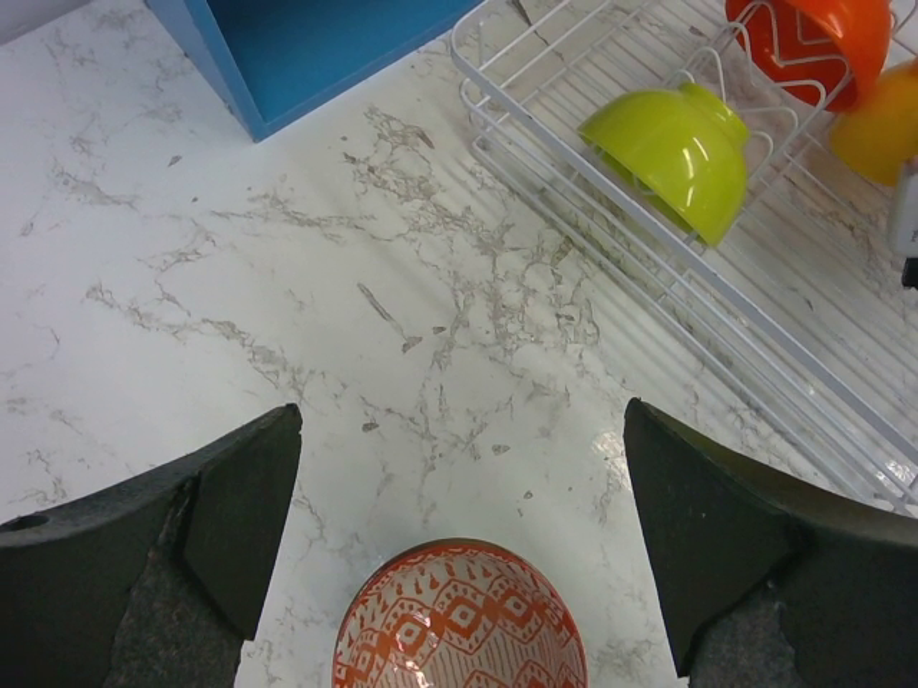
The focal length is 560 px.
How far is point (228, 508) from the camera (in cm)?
10.4
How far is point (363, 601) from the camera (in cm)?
26.3
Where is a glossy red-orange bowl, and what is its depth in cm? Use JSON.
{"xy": [801, 39], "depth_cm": 38.0}
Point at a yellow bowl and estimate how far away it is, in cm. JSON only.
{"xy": [875, 136], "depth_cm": 34.7}
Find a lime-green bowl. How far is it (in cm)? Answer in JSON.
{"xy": [670, 142], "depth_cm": 29.7}
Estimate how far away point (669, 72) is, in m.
0.46
